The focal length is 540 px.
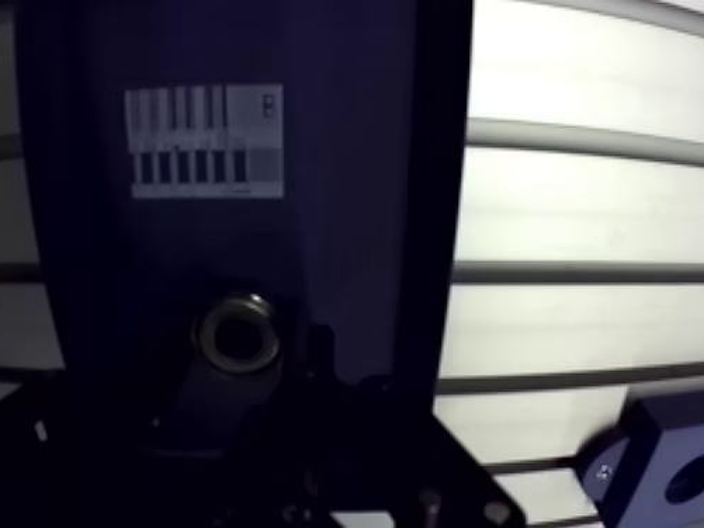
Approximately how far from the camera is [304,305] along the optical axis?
0.183 metres

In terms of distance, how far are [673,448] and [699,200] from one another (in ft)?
0.359

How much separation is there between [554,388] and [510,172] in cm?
9.8

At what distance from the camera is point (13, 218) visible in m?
0.171

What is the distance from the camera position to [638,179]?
0.576ft

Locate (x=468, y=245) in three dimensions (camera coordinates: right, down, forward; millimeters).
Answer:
(40, -7, 183)

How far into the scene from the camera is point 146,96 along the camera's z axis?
0.152 m

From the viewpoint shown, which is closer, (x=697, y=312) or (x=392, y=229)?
(x=392, y=229)

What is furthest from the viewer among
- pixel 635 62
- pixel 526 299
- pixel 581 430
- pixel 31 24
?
pixel 581 430

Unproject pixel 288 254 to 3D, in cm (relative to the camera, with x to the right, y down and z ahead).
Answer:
(-2.1, -0.3, 17.6)

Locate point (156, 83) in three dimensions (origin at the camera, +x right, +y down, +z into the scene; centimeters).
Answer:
(-5.9, -5.6, 15.1)

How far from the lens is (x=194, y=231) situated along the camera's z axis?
171 mm

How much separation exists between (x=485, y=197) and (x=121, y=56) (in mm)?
126

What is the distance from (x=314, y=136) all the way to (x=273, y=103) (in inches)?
0.64

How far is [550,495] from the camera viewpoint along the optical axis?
0.786 feet

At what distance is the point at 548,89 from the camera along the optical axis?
6.36 inches

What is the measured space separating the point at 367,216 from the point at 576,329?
98 millimetres

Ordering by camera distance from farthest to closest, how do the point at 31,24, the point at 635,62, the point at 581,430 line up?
the point at 581,430 → the point at 635,62 → the point at 31,24

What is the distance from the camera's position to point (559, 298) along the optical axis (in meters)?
0.194

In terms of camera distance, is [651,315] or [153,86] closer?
[153,86]

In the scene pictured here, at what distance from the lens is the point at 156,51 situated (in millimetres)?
147

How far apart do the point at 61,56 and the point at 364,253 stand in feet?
0.392

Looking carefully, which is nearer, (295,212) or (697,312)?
(295,212)
